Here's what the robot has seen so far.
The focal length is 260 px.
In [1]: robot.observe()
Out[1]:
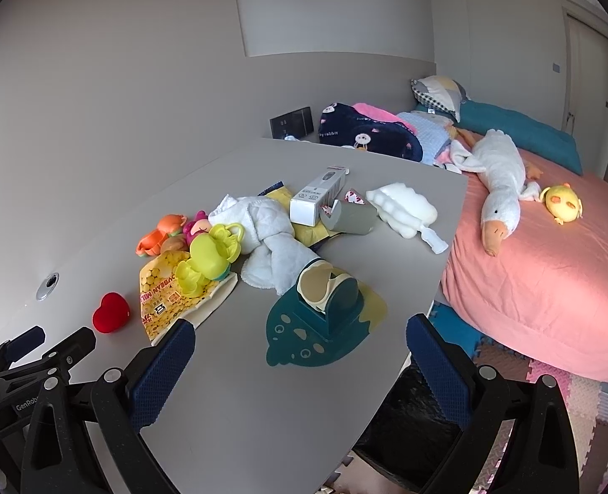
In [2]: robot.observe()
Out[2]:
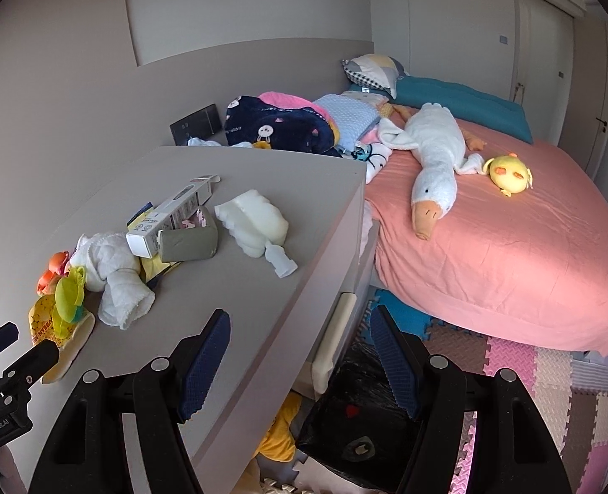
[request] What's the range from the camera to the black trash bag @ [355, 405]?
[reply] 71.3 cm
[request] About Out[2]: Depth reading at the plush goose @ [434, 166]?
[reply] 70.8 cm
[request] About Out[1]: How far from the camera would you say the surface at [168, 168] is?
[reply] 45.1 cm
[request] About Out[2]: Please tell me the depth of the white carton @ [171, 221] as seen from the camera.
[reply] 24.3 cm
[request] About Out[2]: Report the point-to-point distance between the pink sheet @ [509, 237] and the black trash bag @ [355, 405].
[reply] 72.7 cm
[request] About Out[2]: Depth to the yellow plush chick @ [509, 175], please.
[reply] 72.4 cm
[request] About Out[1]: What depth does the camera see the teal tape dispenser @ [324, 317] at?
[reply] 18.3 cm
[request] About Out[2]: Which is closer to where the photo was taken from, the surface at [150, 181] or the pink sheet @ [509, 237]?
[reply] the surface at [150, 181]
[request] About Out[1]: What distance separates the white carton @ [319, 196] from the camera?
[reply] 26.3 cm
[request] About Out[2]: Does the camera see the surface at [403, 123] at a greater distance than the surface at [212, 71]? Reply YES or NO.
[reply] YES
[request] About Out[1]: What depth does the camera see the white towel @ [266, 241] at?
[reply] 24.0 cm
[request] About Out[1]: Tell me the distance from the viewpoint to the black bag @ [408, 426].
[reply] 62.9 cm
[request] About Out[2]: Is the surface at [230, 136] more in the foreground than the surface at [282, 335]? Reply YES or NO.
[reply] NO
